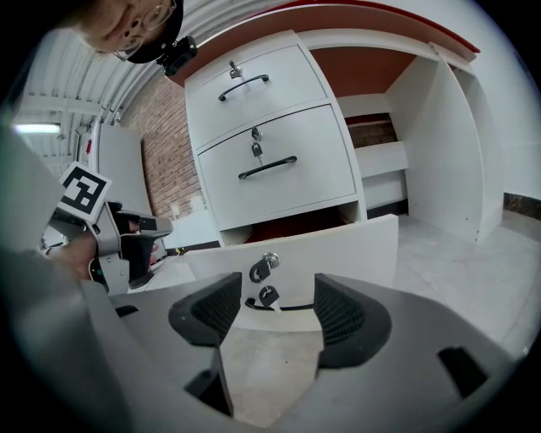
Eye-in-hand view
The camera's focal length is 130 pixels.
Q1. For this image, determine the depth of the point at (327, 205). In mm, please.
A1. Approx. 222 mm

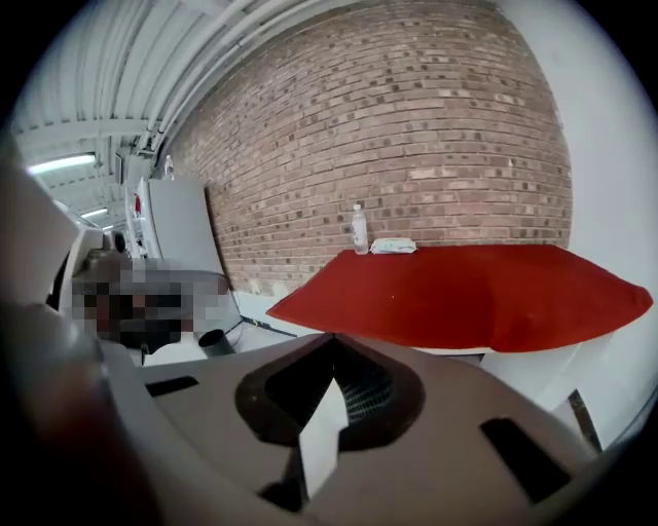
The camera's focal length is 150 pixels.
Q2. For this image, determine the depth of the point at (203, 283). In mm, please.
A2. Approx. 113 mm

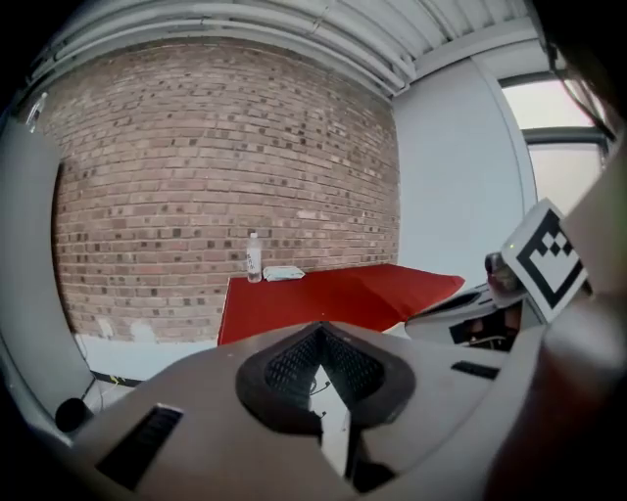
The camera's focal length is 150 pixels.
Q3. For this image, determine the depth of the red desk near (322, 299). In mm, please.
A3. Approx. 496 mm

